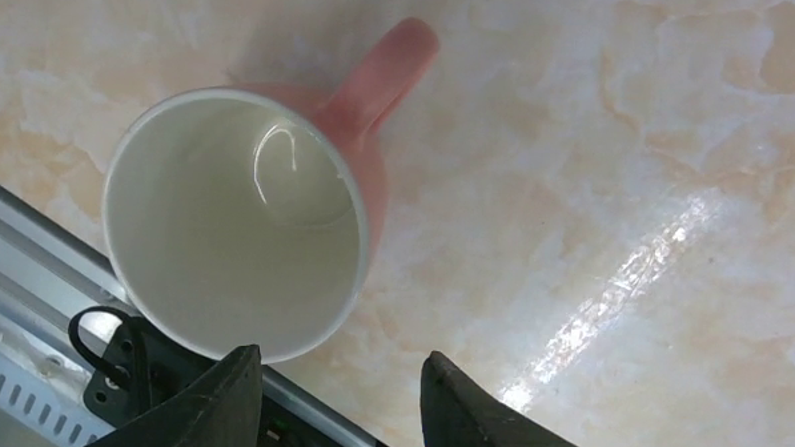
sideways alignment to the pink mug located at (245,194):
left by 4.2 centimeters
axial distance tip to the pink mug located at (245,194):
12.5 centimeters
